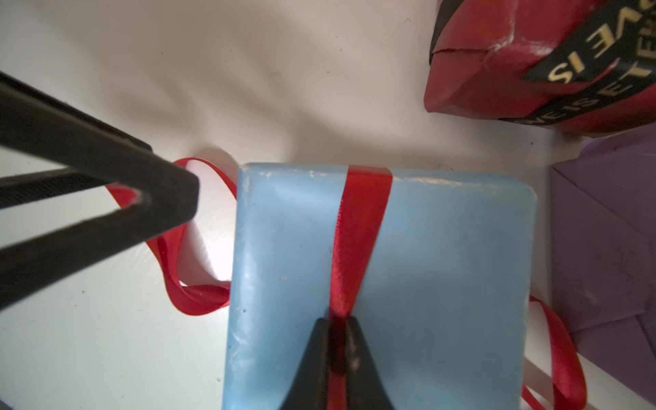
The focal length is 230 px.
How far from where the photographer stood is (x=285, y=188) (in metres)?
0.097

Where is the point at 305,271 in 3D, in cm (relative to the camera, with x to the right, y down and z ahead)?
(-1.1, 2.8, 9.7)

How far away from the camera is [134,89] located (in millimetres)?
170

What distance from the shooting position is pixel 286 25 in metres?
0.178

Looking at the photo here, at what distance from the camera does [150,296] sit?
0.170m

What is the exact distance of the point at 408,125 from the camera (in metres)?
0.181

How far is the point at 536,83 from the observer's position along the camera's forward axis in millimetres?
115

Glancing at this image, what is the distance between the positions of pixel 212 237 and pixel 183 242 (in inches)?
0.84

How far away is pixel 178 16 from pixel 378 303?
0.232 meters

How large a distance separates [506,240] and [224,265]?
175 mm

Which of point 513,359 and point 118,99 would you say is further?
point 118,99

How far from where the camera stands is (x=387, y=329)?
0.098m

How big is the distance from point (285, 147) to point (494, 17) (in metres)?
0.138

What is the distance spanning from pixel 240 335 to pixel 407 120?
0.171 metres

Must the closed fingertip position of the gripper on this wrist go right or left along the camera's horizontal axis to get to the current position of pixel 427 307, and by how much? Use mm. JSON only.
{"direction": "right", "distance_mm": 40}

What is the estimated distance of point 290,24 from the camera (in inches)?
7.01

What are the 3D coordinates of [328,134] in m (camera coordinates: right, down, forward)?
(-0.004, -0.048, 0.178)

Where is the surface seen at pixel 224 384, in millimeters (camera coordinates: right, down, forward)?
(-47, 74, 99)

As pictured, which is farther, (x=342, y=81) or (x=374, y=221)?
(x=342, y=81)

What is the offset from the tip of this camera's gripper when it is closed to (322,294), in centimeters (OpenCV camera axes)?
(-0.5, -1.4, 0.2)

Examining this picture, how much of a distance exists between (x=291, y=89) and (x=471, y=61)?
0.391 ft

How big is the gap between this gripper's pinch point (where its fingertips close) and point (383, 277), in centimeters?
2.9

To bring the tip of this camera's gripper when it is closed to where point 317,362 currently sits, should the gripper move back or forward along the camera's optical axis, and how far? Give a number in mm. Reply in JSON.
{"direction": "back", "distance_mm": 25}

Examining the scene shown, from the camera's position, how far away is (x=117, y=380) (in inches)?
6.67
